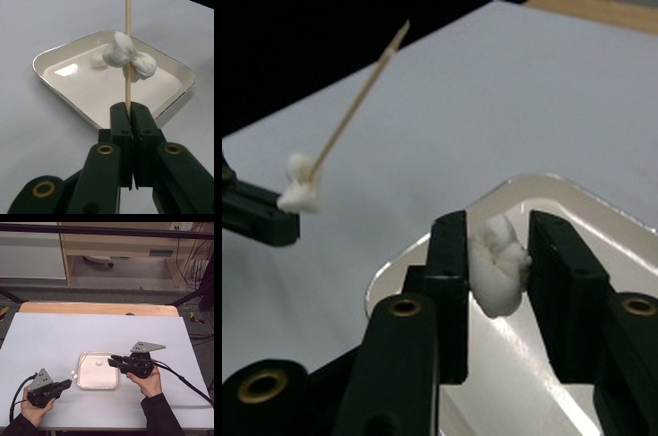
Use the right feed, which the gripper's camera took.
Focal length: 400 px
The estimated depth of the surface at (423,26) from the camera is 1.08 metres.
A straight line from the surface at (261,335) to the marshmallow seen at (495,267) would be 0.21 metres long.
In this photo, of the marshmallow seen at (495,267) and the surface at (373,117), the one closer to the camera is the marshmallow seen at (495,267).
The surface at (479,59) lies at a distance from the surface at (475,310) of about 0.31 metres.
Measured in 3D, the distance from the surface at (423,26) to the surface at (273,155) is 0.83 metres.
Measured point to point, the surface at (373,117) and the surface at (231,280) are 0.20 metres apart.
